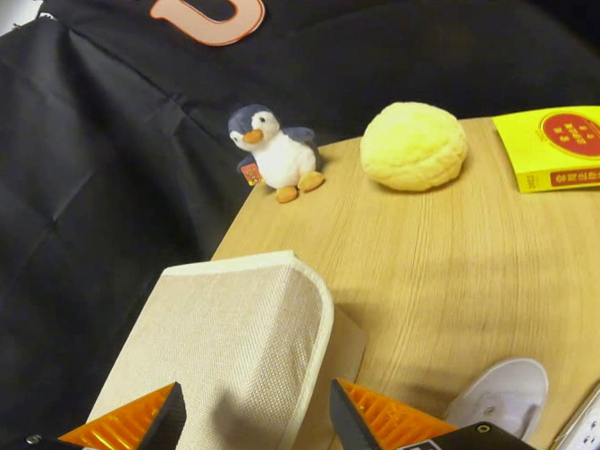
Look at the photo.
[request] Who is nearer to the camera, the light wood-grain table @ 475,266 or point 73,216? Answer in a sentence.
[reply] Weighing the light wood-grain table @ 475,266 against point 73,216 for camera distance, the nearer is the light wood-grain table @ 475,266.
[request] Is point 93,216 nearer to the camera than point 327,64, or the other way round? Answer in a sentence.
[reply] From the camera's viewpoint, the closer of point 327,64 and point 93,216 is point 327,64.
[request] Tell me how far into the scene point 39,165 sits, measured from the camera. Measure in cm. Answer in a sentence.
[reply] From the lens, point 39,165 is about 58.8 cm away.
[request] Quick one: point 224,178 or point 453,181, which is farther out from the camera? Answer in a sentence.
[reply] Measured from the camera, the farther of point 453,181 and point 224,178 is point 224,178.
